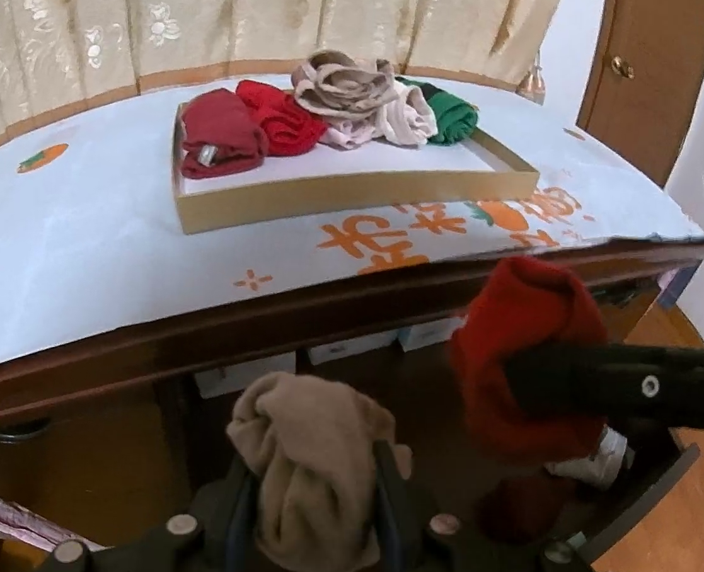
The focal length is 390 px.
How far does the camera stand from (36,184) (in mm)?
315

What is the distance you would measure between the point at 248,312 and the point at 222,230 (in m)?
0.077

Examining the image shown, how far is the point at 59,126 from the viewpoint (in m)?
0.475

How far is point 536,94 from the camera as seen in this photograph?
839mm

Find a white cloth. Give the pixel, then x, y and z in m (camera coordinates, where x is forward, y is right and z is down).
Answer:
(74, 227), at (0.250, -0.218, -0.058)

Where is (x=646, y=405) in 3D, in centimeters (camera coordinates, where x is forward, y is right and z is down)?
(7.1, 7.3, 2.4)

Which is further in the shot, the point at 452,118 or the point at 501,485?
the point at 452,118

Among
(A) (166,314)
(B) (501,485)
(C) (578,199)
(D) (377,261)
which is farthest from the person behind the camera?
(C) (578,199)

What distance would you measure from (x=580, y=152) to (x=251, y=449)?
2.089 ft

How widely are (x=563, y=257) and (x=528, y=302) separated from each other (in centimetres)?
23.6

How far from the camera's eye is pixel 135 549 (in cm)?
5.5

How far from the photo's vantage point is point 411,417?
0.328 metres

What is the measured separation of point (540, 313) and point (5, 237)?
392 mm

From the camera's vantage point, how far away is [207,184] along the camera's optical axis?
29.6 centimetres

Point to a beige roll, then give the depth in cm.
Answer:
(313,460), 8.3 cm

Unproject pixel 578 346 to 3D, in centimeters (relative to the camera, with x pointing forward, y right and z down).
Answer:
(8.8, 6.0, 1.3)

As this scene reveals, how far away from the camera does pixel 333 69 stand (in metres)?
0.281

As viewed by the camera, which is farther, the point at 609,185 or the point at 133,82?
the point at 133,82

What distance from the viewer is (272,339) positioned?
21.8 cm

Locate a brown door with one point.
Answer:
[647,51]
